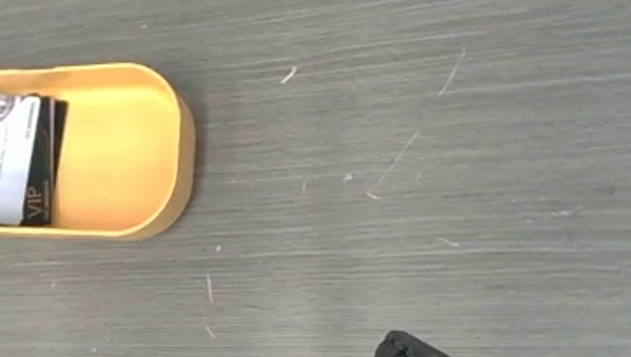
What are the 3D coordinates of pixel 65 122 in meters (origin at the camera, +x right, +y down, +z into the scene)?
(-0.162, -0.037, 0.474)

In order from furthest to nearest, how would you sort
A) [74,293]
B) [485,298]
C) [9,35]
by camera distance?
1. [9,35]
2. [74,293]
3. [485,298]

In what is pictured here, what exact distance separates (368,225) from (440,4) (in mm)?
131

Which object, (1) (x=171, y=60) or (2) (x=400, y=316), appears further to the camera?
(1) (x=171, y=60)

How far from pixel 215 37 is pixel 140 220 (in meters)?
0.122

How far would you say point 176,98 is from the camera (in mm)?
430

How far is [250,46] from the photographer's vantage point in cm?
47.1

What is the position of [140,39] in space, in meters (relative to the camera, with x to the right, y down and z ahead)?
(-0.113, -0.090, 0.482)

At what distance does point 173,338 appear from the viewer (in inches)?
17.56

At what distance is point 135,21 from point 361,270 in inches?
8.43

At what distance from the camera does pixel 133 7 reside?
487 millimetres

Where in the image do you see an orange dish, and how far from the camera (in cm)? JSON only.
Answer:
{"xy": [128, 150], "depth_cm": 46.6}

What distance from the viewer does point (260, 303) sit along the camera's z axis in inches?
17.43

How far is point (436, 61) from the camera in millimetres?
453

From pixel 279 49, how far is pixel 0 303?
0.795 feet

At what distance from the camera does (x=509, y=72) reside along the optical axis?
44.6cm

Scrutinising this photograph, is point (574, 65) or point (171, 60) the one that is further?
point (171, 60)

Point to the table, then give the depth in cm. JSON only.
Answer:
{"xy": [567, 87], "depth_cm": 44.1}

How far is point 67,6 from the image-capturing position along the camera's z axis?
494 millimetres
